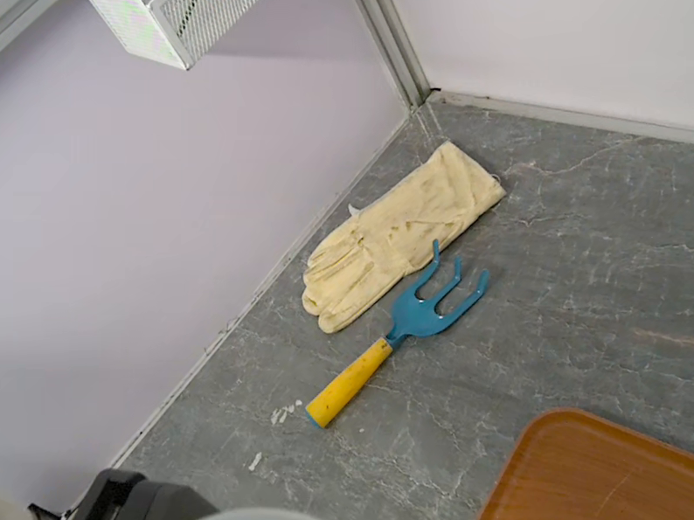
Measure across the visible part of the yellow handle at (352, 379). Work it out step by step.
Real span ~ 10.1 cm
Opposite edges: (313, 420), (388, 342)
Apparent span = sqrt((388 - 313)**2 + (420 - 342)**2) = 108 px
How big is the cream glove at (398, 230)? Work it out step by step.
Real span ~ 24.3 cm
Opposite edges: (303, 304), (482, 167)
Apparent span = sqrt((482 - 303)**2 + (304 - 167)**2) = 225 px
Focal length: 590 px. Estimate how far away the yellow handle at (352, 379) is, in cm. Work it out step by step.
Distance from the camera = focal length * real span / apparent span = 590 * 10.1 / 108 = 55.2 cm
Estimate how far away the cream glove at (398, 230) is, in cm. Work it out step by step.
Distance from the camera = focal length * real span / apparent span = 590 * 24.3 / 225 = 63.7 cm
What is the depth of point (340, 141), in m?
0.802
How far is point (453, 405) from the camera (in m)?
0.513
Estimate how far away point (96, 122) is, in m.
0.617
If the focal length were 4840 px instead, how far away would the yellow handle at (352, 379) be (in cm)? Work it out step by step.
Distance from the camera = focal length * real span / apparent span = 4840 * 10.1 / 108 = 452.6 cm
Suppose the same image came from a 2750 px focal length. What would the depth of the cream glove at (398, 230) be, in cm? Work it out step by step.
Distance from the camera = focal length * real span / apparent span = 2750 * 24.3 / 225 = 297.0 cm
